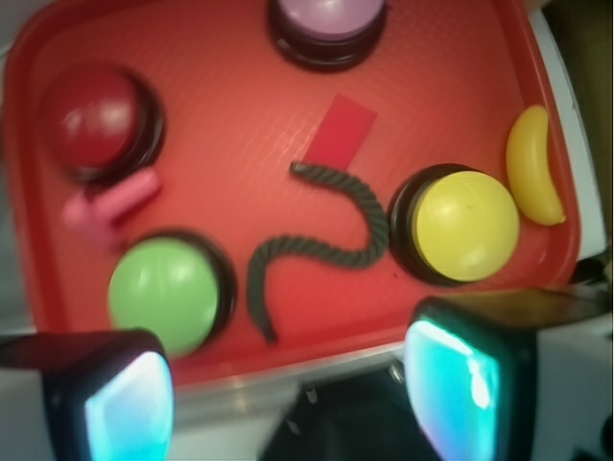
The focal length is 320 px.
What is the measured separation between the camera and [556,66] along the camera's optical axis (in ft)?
0.791

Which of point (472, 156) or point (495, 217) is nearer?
point (495, 217)

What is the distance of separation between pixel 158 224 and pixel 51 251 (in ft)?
0.286

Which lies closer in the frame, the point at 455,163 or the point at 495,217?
the point at 495,217

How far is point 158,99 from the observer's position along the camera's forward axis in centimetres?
22.6

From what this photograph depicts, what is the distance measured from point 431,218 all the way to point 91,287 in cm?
24.3

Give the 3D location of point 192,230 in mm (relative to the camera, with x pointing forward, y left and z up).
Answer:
(226, 71, 3)

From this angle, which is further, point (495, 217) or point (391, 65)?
point (391, 65)

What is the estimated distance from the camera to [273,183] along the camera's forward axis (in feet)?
0.750

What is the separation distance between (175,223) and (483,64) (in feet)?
0.867

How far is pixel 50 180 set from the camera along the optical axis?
228 millimetres

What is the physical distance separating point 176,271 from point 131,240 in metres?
0.056

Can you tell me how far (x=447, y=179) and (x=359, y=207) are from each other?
6.1 centimetres

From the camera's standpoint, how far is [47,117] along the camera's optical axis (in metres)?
0.199

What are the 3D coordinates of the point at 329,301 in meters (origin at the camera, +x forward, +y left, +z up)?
(0.229, -0.027, -0.048)

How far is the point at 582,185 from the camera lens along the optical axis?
24.2 centimetres

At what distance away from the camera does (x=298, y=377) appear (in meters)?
0.224

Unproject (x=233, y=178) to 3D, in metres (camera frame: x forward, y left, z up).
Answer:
(0.228, 0.042, 0.041)

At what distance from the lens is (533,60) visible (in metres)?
0.224

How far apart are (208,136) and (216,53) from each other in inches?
2.51

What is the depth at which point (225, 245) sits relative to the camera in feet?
0.747
